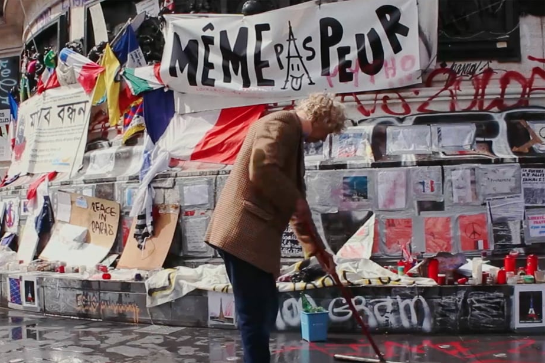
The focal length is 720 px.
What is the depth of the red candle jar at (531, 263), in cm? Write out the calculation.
Edges: (533, 254), (530, 275)
Physical span ≈ 19.5 cm
Span in pixels = √((533 − 530)² + (275 − 254)²) = 21 px
Distance from the camera = focal length × physical span / span in pixels = 720 × 19.5 / 21 = 668.6 cm
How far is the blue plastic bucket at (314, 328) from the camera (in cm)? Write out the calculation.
Edges: (314, 311), (314, 342)
Physical span ≈ 25.7 cm
Span in pixels = 342 − 311 = 31 px
Distance from the camera = focal length × physical span / span in pixels = 720 × 25.7 / 31 = 596.9 cm
